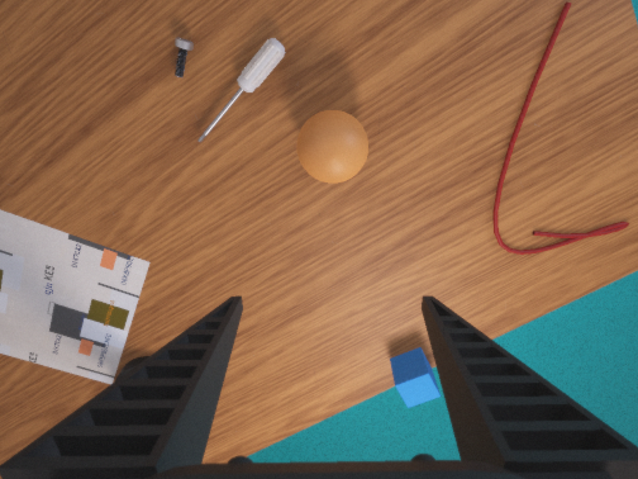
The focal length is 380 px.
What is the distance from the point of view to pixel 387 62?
33.9 cm

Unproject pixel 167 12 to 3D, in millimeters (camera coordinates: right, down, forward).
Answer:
(-132, -200, 327)

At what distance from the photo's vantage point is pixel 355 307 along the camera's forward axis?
1.547 ft

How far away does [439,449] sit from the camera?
1.676 m

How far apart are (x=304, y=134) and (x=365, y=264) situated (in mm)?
181

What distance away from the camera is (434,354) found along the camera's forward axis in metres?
0.133

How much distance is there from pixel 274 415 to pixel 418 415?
1.215 m

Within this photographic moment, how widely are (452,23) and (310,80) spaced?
0.455 ft

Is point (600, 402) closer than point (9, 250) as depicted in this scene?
No

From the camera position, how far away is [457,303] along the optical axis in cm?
46.6

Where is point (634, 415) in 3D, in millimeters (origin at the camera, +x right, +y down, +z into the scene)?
(1340, 741, 1560)

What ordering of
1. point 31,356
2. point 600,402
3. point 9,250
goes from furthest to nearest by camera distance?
point 600,402 → point 31,356 → point 9,250

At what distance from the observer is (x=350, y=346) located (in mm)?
501

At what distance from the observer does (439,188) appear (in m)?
0.396

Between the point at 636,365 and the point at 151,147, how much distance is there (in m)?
1.854

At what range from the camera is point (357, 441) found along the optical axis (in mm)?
1659
